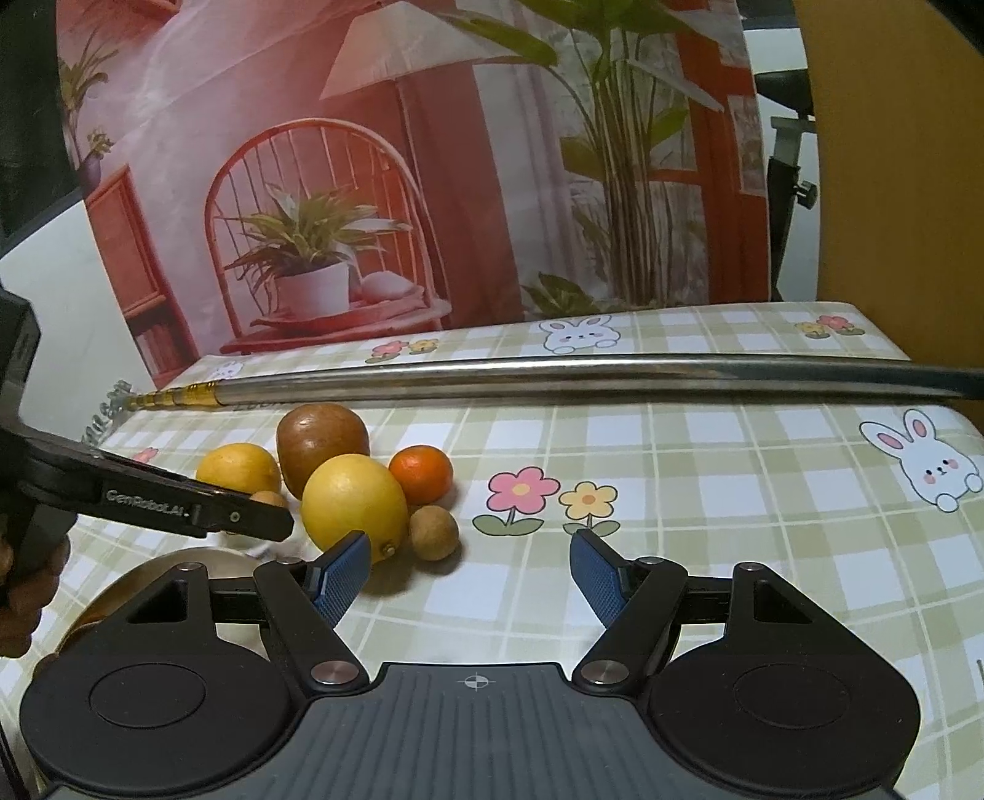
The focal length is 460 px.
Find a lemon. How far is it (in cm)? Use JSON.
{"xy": [350, 493], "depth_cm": 22.0}
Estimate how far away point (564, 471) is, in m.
0.27
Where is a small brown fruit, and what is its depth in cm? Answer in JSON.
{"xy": [432, 526], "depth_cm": 22.6}
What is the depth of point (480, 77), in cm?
48.8
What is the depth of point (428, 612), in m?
0.21
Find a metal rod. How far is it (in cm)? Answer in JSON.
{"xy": [838, 379], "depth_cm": 24.7}
